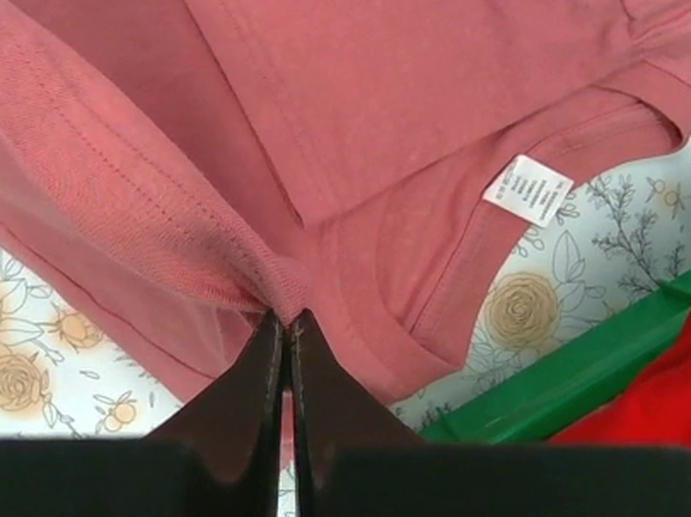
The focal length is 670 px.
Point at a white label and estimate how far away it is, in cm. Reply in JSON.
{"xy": [526, 188], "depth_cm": 31.0}
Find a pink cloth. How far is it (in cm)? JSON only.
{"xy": [222, 67], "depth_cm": 28.7}
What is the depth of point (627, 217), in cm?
32.6
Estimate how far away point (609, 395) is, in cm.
27.2
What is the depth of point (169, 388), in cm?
30.3
